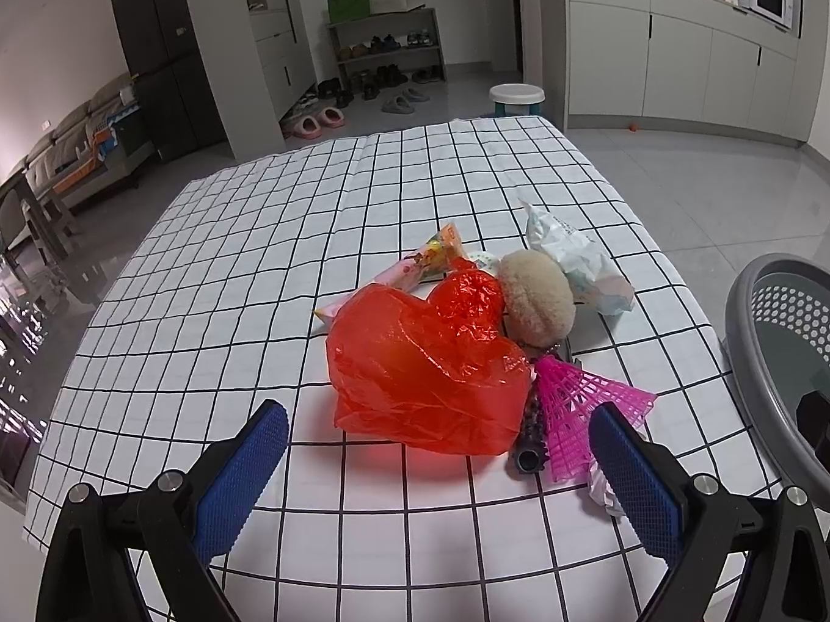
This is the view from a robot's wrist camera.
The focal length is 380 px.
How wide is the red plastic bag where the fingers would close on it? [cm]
9.2 cm.
